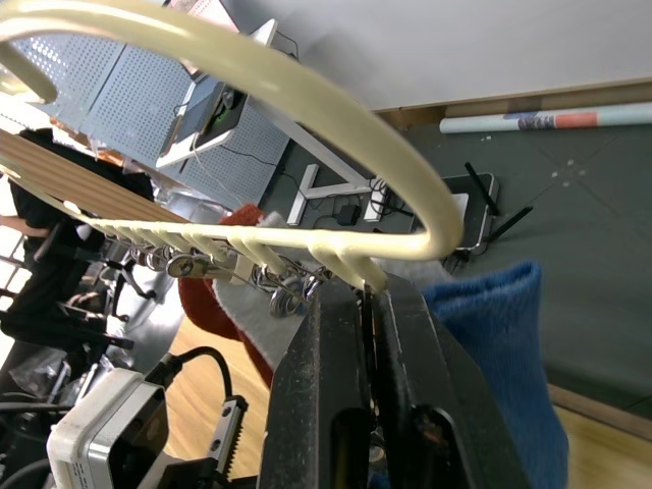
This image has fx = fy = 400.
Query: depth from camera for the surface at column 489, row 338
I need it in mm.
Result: roughly 99 millimetres
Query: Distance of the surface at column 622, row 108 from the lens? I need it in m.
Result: roughly 1.008 metres
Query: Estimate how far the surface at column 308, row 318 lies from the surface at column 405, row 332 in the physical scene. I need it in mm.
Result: roughly 18 millimetres
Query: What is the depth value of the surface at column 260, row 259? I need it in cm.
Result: roughly 10.4 centimetres
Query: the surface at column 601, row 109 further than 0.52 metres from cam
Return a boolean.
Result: true
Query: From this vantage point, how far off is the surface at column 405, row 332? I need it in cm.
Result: roughly 6.9 centimetres
